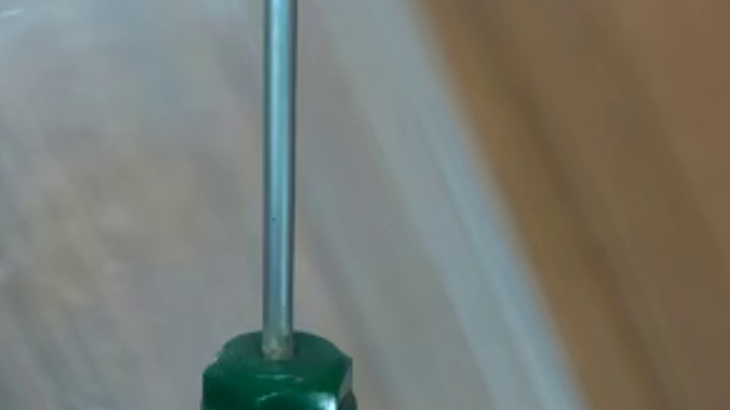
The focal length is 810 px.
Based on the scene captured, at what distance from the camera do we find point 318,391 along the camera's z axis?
0.269 feet

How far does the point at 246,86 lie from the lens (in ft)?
0.815

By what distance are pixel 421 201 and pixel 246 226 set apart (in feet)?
0.188

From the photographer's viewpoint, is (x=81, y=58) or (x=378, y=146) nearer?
(x=81, y=58)

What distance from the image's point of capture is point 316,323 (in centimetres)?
25.2

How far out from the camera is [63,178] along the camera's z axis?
0.758 feet

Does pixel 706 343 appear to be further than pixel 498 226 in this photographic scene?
Yes

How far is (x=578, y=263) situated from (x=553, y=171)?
32mm

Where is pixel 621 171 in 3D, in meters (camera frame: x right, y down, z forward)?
(0.086, -0.011, 0.286)

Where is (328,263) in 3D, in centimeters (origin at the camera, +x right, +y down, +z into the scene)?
(-1.2, 1.8, 25.4)

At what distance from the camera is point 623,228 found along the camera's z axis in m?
0.285

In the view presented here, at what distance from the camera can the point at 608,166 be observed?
28.4cm

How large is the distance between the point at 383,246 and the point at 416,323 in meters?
0.027

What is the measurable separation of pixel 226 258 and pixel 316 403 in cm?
16.7

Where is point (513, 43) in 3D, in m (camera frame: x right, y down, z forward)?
(0.048, -0.053, 0.276)

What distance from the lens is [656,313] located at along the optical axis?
287 millimetres

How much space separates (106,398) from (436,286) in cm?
10.8

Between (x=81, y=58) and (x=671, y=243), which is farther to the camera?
(x=671, y=243)

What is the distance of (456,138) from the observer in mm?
269

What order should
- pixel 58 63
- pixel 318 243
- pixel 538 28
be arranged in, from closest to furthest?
pixel 58 63, pixel 318 243, pixel 538 28

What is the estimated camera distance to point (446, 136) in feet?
0.878

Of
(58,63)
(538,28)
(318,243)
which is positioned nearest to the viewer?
(58,63)

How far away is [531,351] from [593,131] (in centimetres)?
7.7
